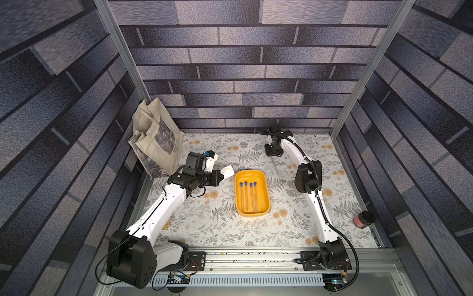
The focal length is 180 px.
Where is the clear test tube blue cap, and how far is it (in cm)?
(241, 183), 98.8 cm
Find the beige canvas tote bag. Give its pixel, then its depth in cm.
(157, 141), 92.3 cm
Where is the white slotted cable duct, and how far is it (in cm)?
(316, 280), 72.0 cm
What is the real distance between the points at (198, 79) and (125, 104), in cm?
38.9
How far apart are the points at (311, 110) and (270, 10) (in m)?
0.609
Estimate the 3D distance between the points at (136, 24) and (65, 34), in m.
0.295
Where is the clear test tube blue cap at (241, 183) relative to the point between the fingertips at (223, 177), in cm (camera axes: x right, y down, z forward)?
8.5, 5.9, 16.5
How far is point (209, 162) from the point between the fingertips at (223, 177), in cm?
11.8
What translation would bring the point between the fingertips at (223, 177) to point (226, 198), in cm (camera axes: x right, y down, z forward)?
0.8, 12.7, 11.3
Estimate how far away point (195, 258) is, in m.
0.757
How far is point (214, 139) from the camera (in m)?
1.210
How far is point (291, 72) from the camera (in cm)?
95.2
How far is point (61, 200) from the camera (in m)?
0.559
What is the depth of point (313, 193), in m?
0.715
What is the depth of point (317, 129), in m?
1.263
